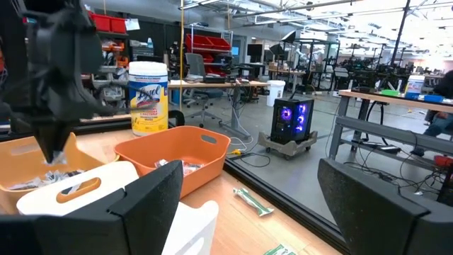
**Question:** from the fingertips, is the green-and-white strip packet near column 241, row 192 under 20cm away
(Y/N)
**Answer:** N

